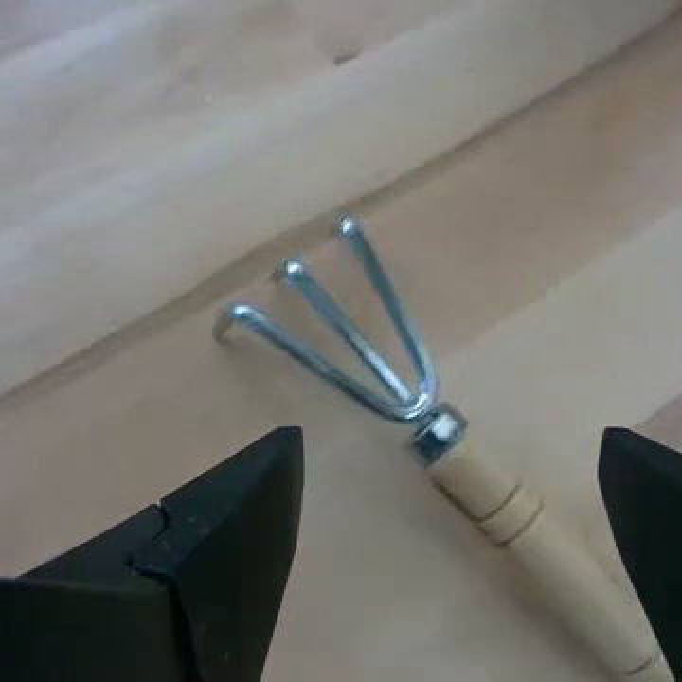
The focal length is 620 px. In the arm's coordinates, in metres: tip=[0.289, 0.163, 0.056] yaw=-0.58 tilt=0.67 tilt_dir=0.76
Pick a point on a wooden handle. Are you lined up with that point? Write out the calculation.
Wooden handle: pixel (504, 510)
Where the gripper would land if lowered straight down: (406, 478)
Offset right in the picture ≈ 0.021 m
Offset up in the picture ≈ -0.008 m
Picture right, in the arm's axes = (cos(yaw), sin(yaw)) = (cos(-0.58), sin(-0.58)) = (0.836, -0.548)
Picture up, in the arm's axes = (-sin(yaw), cos(yaw)) = (0.548, 0.836)
Move = offset right × picture right + offset up × picture up = 0.021 × (0.836, -0.548) + (-0.008) × (0.548, 0.836) = (0.013, -0.018) m
Target = tip + move = (0.289, 0.163) + (0.013, -0.018) = (0.302, 0.145) m
Distance to move = √(0.013² + (-0.018)²) = 0.022 m
Lined up (within 0.02 m)? 0.022 ≥ 0.02, so no
